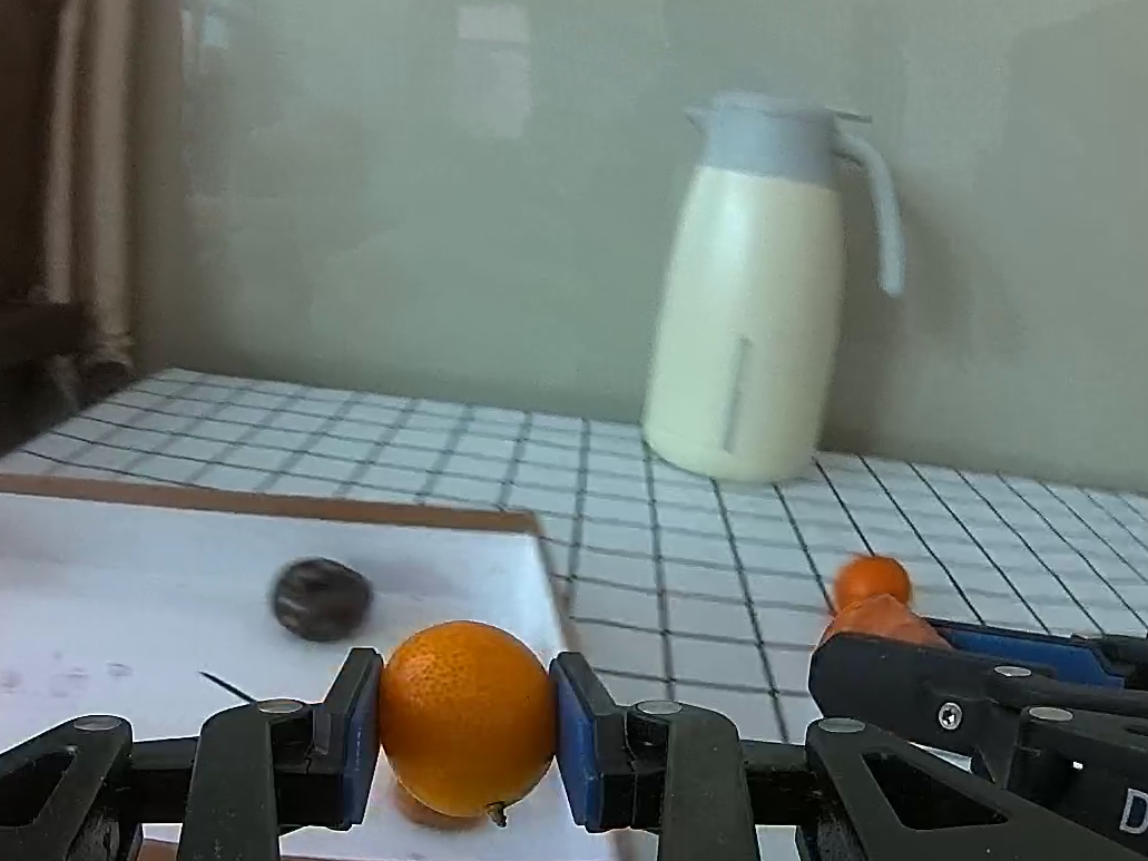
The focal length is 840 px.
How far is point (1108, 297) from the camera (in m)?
0.596
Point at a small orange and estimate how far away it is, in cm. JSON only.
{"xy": [465, 704], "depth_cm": 13.0}
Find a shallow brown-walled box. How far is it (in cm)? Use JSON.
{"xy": [26, 604], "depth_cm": 34.1}
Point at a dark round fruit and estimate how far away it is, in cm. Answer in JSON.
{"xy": [316, 598], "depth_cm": 34.2}
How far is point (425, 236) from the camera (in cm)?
69.3
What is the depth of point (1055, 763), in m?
0.085
